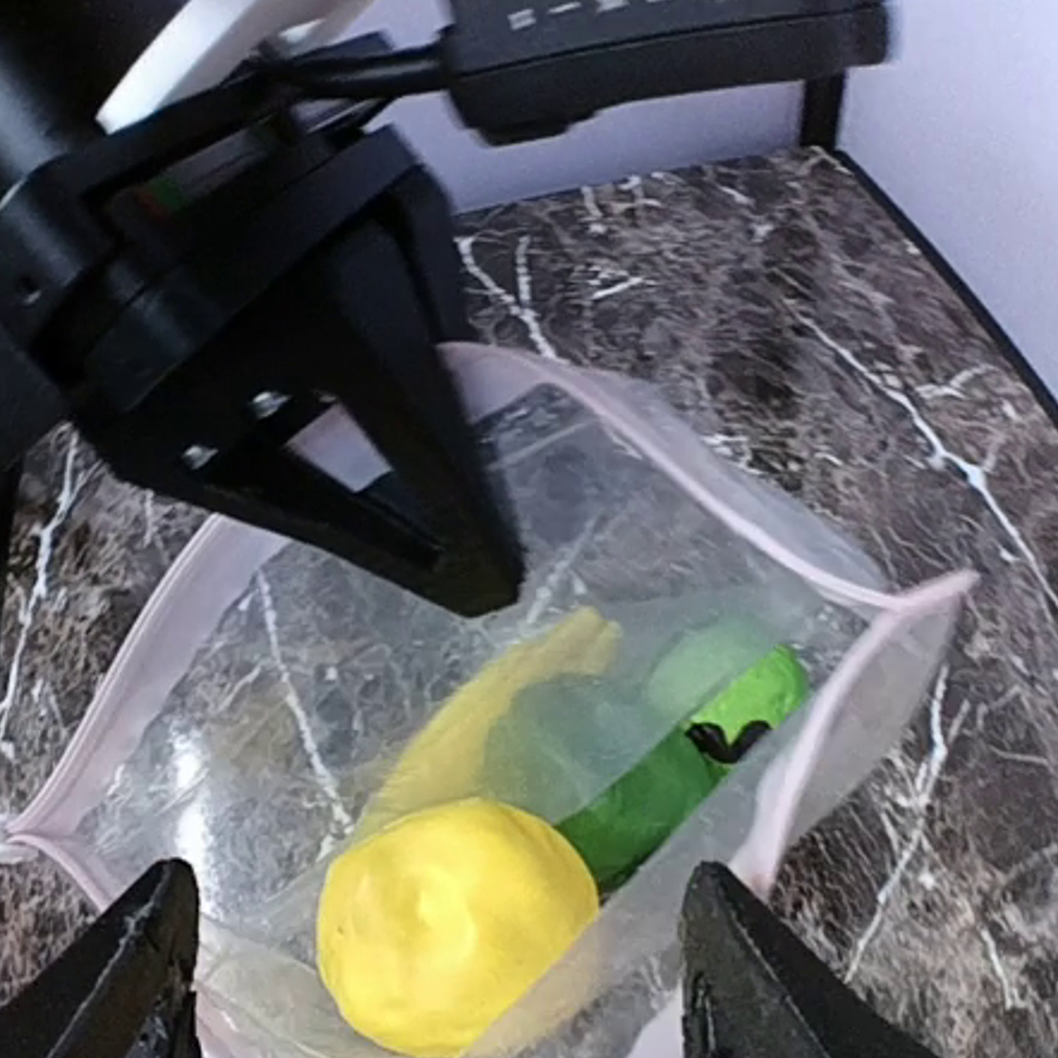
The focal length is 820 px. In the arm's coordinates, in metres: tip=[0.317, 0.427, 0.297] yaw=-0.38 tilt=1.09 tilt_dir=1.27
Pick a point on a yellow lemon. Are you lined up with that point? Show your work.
Yellow lemon: at (451, 908)
Spot straight below the gripper: (504, 960)
Offset right in the image: about -0.013 m
Offset up in the image: about 0.013 m
Image right, in the arm's axes = (cos(yaw), sin(yaw)) = (cos(-0.38), sin(-0.38)) = (0.929, -0.371)
Image up, in the arm's axes = (-sin(yaw), cos(yaw)) = (0.371, 0.929)
Move = offset right * image right + offset up * image up = -0.013 * (0.929, -0.371) + 0.013 * (0.371, 0.929) = (-0.007, 0.017) m
Target = tip + move = (0.317, 0.427) + (-0.007, 0.017) = (0.310, 0.444) m
Distance to move = sqrt((-0.007)^2 + 0.017^2) = 0.018 m
Lined up (within 0.02 m)? 0.018 < 0.02, so yes
